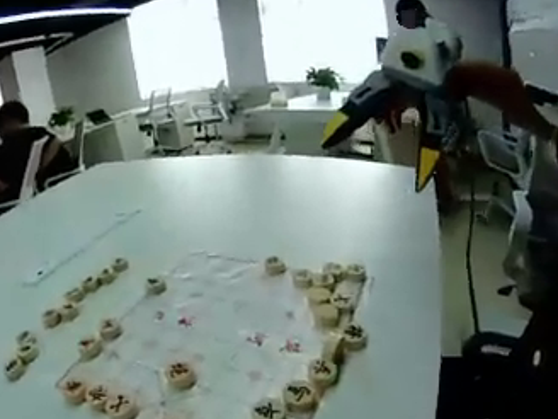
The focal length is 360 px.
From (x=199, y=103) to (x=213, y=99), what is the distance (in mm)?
258

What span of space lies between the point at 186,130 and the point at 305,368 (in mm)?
4506

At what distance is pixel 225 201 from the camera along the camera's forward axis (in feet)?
2.364

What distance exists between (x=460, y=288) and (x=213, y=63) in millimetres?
4253

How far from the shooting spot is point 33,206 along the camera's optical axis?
35.78 inches

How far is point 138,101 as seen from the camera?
16.569ft

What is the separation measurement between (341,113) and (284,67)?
4.443 metres

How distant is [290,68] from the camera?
448.1 centimetres

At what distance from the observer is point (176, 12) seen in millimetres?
4482

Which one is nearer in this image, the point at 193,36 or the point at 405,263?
the point at 405,263

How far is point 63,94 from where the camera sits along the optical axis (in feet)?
17.134

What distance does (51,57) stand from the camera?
4.987 m

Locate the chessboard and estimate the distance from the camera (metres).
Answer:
(222, 343), 0.336 metres

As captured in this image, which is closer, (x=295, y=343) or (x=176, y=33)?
(x=295, y=343)

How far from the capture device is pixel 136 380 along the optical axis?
29.0 centimetres

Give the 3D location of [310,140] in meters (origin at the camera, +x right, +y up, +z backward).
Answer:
(0.279, 0.605, -3.080)

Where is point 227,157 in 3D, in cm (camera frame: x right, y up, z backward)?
(-15.0, 16.0, -107.4)

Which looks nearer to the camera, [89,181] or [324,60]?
[89,181]
